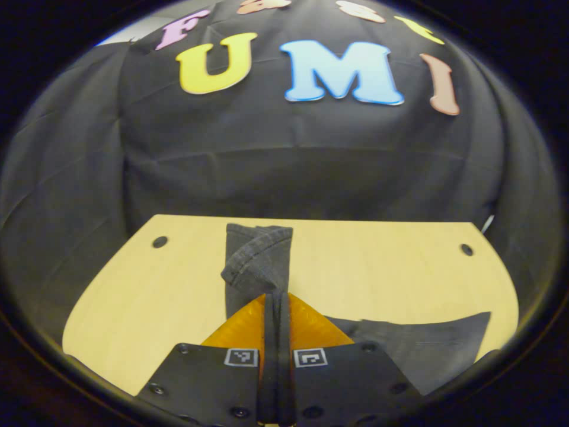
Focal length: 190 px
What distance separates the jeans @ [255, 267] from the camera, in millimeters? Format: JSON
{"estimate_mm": 124}
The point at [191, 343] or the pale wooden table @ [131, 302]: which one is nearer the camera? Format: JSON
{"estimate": "point at [191, 343]"}
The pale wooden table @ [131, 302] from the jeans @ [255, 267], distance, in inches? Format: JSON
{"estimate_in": 15.7}
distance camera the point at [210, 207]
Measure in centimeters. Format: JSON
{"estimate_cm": 64.2}
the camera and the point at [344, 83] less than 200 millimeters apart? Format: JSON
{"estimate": false}
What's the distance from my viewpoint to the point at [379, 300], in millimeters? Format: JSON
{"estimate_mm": 285}
